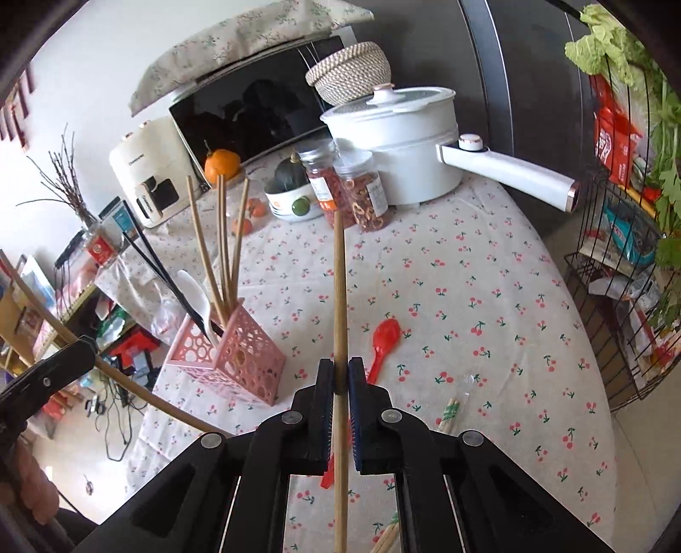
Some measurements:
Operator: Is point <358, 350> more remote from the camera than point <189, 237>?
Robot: nope
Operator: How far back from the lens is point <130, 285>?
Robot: ~634 mm
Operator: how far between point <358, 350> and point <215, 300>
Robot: ~154 mm
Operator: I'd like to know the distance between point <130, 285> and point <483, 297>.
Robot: ~913 mm
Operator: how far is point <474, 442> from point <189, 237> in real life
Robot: ~782 mm
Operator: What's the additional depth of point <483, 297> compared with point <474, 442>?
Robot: ~201 mm
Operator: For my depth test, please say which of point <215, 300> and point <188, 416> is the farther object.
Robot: point <215, 300>
